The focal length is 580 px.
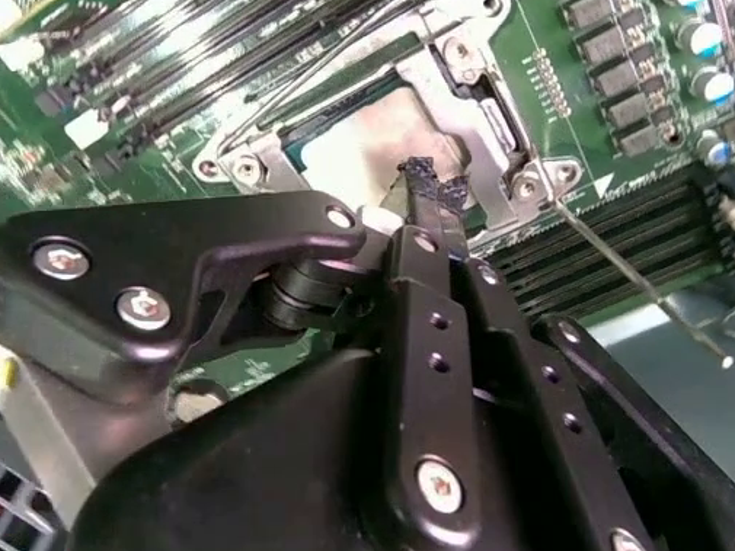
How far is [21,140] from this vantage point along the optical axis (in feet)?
0.563

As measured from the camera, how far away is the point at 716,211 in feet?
0.550

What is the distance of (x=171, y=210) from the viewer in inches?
3.55

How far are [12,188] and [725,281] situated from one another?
23.6cm

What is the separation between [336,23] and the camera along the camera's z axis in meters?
0.149

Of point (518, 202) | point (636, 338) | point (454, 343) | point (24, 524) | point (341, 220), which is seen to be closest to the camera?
point (454, 343)

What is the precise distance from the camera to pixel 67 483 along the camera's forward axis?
2.62 inches

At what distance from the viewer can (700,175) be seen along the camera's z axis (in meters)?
0.165

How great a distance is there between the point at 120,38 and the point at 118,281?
105 mm

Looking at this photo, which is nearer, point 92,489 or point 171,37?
point 92,489

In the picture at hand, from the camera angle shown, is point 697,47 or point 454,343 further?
point 697,47

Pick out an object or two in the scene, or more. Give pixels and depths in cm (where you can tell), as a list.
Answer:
- silver cpu cover [483, 115]: 15.1 cm
- thin wire locking lever [641, 282]

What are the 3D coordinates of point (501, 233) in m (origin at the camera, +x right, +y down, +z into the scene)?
(0.043, -0.014, 0.186)

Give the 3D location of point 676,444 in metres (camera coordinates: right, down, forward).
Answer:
(0.052, 0.028, 0.097)

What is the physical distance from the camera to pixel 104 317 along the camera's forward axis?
0.067 m

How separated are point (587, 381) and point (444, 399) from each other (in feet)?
0.146

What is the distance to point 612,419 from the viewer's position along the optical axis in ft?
0.340

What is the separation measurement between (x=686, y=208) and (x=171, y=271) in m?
0.161
